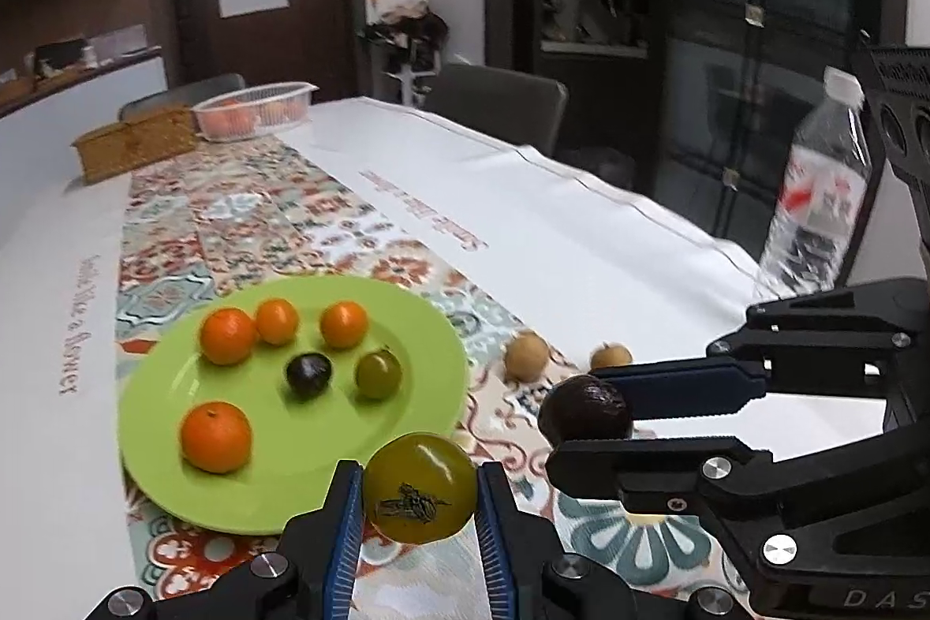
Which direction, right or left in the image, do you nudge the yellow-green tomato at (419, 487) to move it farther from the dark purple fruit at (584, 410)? Left
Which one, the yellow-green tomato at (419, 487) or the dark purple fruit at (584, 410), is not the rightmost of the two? The yellow-green tomato
